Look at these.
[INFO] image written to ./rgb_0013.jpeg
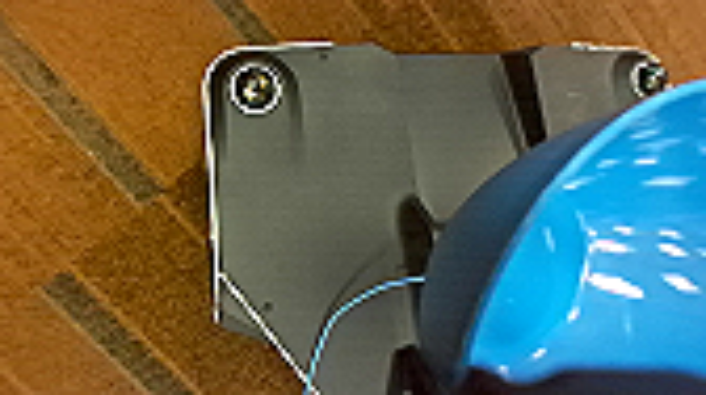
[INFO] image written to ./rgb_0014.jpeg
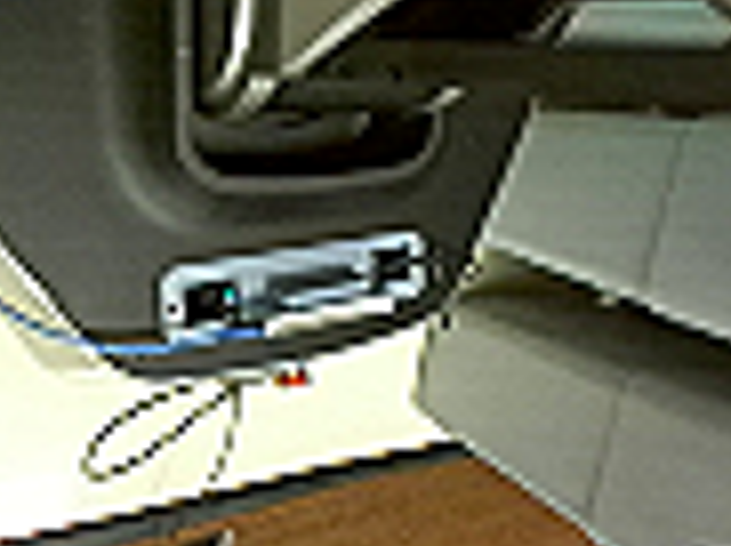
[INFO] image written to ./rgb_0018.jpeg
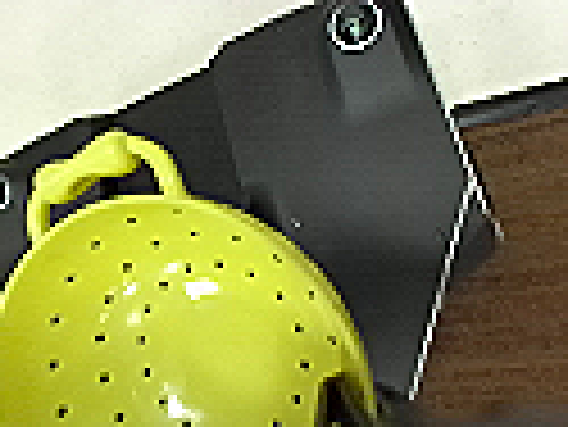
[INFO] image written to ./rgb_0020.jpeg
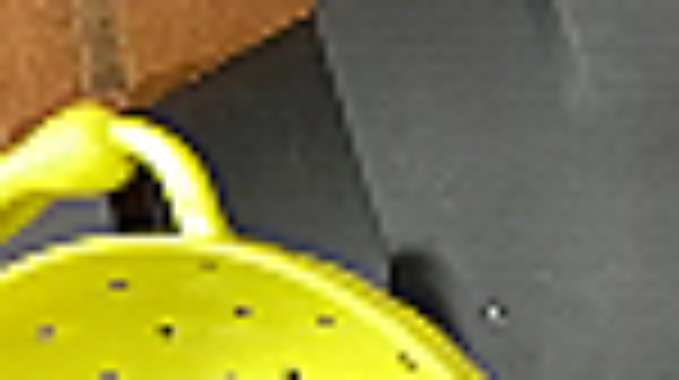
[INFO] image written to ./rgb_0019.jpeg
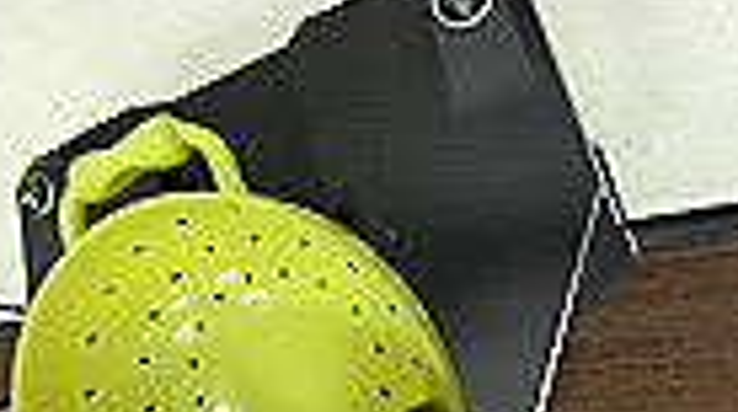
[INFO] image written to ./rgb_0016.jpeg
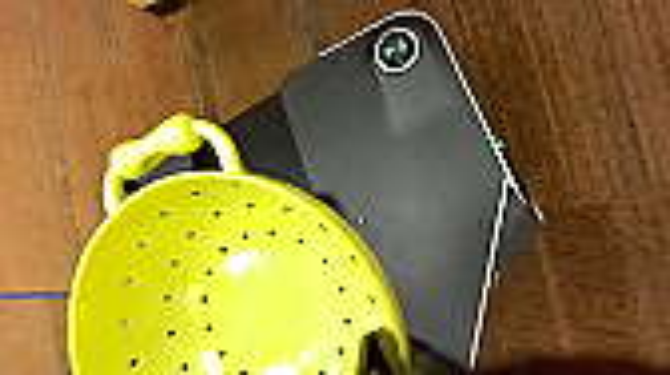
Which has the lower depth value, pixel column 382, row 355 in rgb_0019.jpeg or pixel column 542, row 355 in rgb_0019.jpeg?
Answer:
pixel column 382, row 355 in rgb_0019.jpeg
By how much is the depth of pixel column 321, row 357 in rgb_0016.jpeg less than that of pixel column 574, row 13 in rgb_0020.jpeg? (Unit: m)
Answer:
0.274
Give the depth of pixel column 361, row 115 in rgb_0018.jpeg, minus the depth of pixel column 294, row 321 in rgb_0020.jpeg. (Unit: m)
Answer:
0.271
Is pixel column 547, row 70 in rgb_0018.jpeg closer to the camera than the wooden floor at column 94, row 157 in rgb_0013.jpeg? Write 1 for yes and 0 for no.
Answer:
1
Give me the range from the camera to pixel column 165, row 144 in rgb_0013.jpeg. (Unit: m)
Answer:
0.660
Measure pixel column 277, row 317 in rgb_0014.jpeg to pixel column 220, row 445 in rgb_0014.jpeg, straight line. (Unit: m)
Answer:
0.515
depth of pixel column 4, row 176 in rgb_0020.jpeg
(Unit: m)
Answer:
0.185
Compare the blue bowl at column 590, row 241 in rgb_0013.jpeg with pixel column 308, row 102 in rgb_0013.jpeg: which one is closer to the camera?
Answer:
blue bowl at column 590, row 241 in rgb_0013.jpeg
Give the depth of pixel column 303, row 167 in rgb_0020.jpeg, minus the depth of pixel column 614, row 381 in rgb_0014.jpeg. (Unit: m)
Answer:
-0.411
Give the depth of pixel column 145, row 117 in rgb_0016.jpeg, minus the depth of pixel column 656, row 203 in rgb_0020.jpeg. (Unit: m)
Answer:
0.580
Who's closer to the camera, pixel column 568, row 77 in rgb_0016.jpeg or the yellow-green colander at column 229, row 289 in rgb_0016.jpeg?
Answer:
yellow-green colander at column 229, row 289 in rgb_0016.jpeg
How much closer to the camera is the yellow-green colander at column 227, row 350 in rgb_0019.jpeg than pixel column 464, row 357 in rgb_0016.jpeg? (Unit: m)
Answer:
0.240
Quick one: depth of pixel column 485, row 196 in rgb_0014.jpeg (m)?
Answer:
0.654
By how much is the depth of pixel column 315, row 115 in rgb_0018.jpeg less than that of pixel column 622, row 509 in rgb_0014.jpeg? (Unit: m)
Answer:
0.447
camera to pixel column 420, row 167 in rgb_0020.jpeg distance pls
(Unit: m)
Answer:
0.462
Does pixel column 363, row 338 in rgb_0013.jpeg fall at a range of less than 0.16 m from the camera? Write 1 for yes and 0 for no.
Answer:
0
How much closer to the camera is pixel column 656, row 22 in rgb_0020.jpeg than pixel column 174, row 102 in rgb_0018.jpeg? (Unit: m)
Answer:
0.148
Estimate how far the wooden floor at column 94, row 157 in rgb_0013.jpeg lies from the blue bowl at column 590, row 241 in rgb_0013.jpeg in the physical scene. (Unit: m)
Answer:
0.717
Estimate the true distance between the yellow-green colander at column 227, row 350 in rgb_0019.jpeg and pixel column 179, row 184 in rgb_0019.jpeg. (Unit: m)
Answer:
0.432
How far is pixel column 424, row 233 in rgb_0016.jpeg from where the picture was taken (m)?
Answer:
0.413
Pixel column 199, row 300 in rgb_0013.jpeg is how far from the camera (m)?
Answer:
0.666
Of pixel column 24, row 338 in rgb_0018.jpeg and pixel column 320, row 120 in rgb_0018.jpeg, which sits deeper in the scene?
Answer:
pixel column 320, row 120 in rgb_0018.jpeg
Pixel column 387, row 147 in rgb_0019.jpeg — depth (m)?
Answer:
0.438
